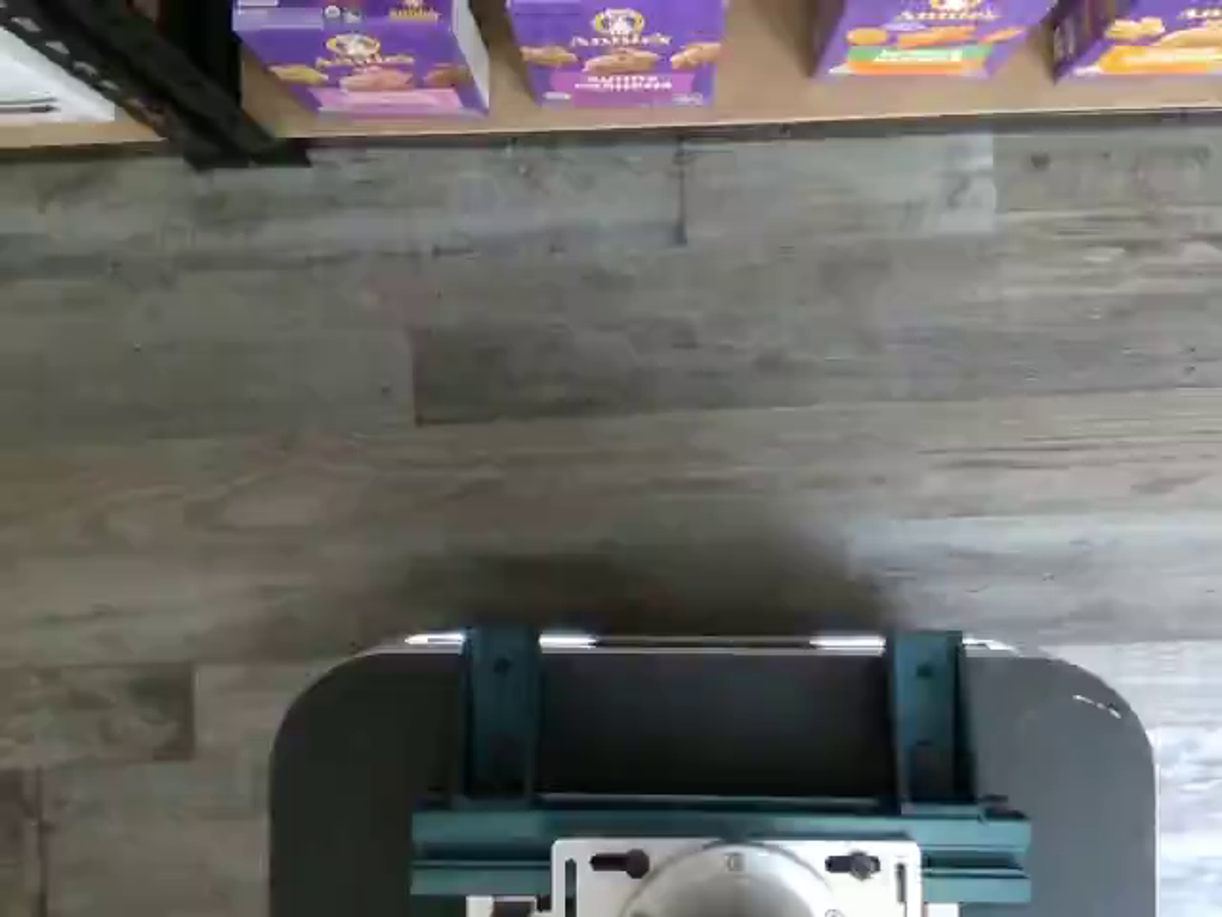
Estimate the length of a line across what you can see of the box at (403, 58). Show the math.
Real size ≈ 16.4 cm
Edge pixels: (260, 58), (487, 58)
Size in pixels = 487 − 260 = 227 px
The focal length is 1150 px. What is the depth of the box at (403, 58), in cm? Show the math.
Distance from the camera = focal length × real size / size in pixels = 1150 × 16.4 / 227 = 83.1 cm
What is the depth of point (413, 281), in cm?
99.6
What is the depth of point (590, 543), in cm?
98.6
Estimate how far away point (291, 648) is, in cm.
99.2
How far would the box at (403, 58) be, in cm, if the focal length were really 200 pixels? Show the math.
Distance from the camera = focal length × real size / size in pixels = 200 × 16.4 / 227 = 14.4 cm
